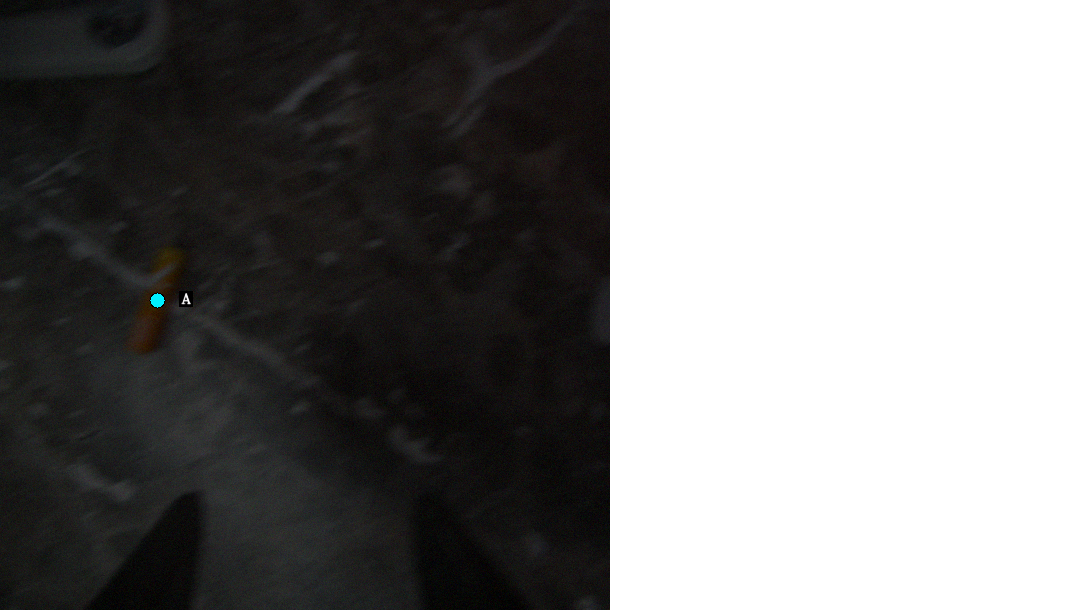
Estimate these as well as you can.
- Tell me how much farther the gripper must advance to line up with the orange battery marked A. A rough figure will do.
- 8 centimetres
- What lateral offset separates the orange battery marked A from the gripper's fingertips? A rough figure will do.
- 6 centimetres left
